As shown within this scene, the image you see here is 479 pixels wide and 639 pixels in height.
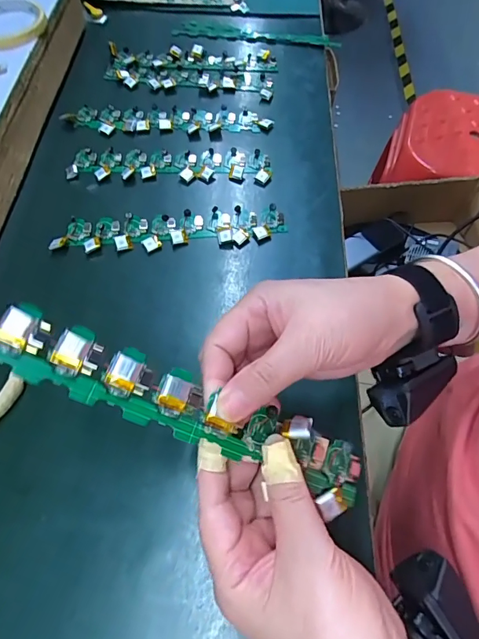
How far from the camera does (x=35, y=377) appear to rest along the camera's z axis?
21.2cm

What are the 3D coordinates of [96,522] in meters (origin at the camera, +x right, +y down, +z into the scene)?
(-0.102, 0.145, 0.312)

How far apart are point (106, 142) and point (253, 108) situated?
0.187m

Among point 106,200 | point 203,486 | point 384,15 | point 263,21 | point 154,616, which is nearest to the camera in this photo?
point 203,486

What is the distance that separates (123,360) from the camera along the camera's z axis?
219 millimetres

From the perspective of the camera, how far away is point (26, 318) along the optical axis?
0.212 metres

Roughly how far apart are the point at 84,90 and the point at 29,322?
1.499 ft

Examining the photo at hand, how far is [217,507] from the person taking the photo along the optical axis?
0.231m

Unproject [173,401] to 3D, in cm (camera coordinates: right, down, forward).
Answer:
(-3.5, 4.3, 22.4)

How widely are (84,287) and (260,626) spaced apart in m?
0.315

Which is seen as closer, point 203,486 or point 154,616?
point 203,486

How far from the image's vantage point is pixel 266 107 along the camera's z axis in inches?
20.38

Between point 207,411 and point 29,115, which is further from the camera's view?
point 29,115

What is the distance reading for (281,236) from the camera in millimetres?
425

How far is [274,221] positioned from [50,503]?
31.5cm

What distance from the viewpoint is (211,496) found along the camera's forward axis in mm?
233

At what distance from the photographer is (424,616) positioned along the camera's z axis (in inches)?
8.99

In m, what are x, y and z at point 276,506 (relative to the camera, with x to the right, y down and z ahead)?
(0.019, 0.095, 0.219)

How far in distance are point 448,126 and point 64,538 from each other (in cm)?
96.1

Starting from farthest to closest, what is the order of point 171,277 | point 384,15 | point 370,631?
1. point 384,15
2. point 171,277
3. point 370,631

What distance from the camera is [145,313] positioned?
1.293 ft

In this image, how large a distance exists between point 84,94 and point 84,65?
0.062 m

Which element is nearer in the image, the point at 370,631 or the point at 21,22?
the point at 370,631
